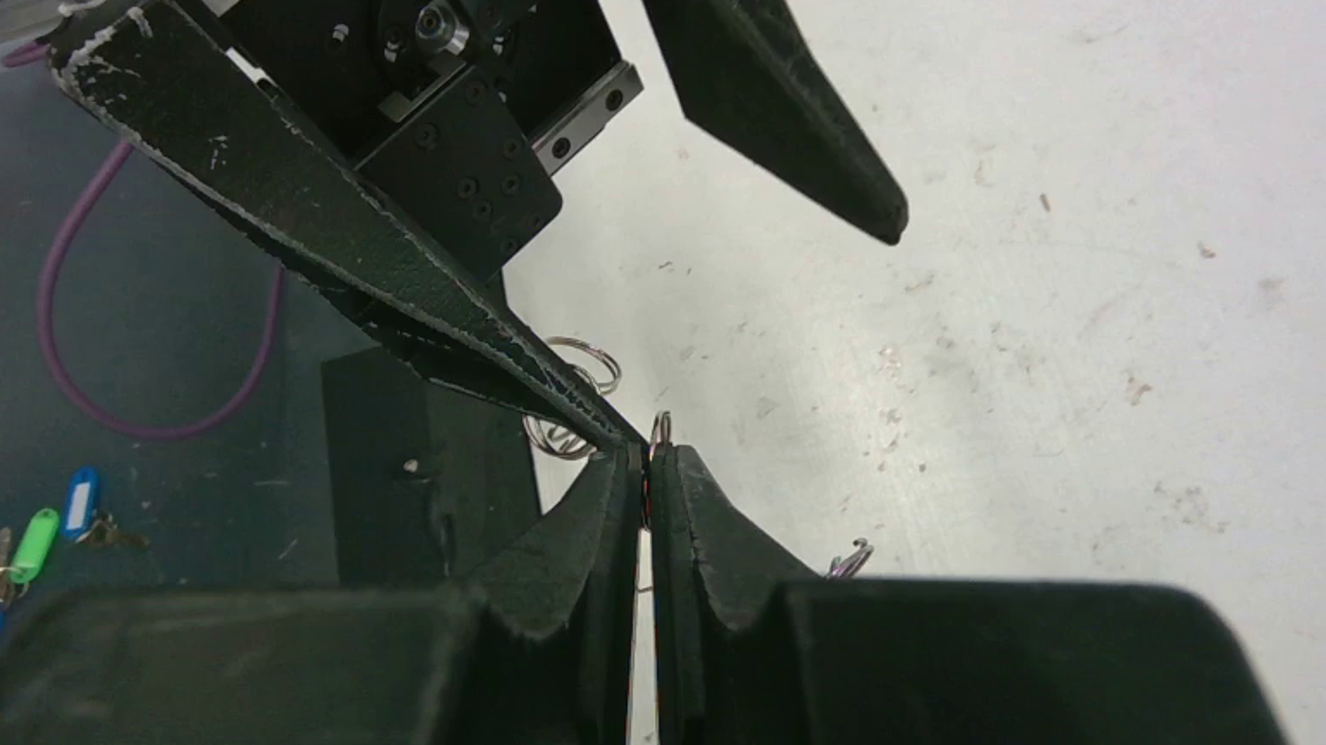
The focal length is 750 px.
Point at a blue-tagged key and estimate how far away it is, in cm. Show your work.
Position in the image: (83, 483)
Edges: (74, 540), (89, 467)
Size in pixels = √((89 - 74)² + (540 - 467)²) = 75 px
Actual size ≈ 4.9 cm
Distance from the camera = focal length × actual size / size in pixels = 750 × 4.9 / 75 = 49.0 cm
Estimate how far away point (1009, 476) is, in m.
0.416
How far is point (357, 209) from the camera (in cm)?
13.5
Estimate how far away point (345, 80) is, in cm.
16.1
